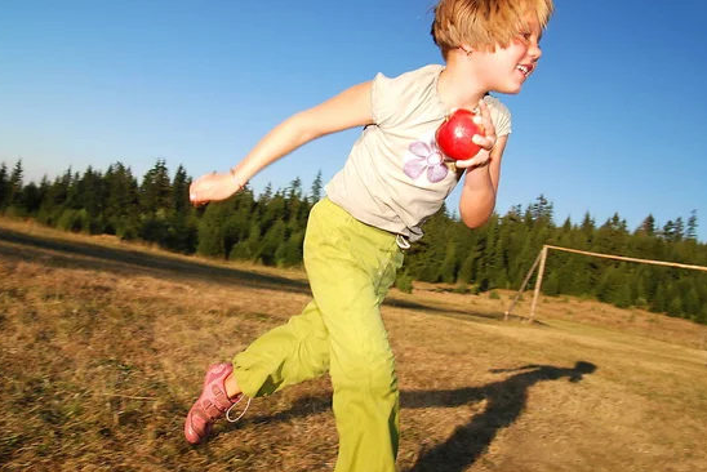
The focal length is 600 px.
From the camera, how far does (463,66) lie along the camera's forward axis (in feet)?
6.91

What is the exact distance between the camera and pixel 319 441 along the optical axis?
282 cm

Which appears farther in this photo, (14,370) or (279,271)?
(279,271)

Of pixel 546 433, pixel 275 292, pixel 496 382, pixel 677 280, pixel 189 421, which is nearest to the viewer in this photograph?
pixel 189 421

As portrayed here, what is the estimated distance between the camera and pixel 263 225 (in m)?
37.4

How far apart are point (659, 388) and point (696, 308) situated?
21808 millimetres

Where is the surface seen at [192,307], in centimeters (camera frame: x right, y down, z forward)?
(-149, 66, 558)

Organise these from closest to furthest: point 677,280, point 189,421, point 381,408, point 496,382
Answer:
point 381,408, point 189,421, point 496,382, point 677,280

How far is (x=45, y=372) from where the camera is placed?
113 inches

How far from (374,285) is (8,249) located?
7.49 metres

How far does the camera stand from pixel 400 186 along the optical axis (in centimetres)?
210

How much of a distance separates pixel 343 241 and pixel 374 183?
9.2 inches

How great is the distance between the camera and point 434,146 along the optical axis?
2.06 meters

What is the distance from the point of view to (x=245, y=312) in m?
6.24

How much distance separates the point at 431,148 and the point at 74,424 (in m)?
1.74

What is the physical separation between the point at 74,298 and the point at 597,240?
1258 inches

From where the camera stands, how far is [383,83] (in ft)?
6.94

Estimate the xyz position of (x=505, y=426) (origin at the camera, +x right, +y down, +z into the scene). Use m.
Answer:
(0.96, 1.21, 3.83)

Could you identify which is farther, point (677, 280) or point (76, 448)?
point (677, 280)

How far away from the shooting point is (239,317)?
5.70 meters

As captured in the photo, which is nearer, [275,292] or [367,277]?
[367,277]

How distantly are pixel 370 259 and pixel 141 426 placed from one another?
123cm

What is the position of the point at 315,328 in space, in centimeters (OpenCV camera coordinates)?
(-15, 37, 241)
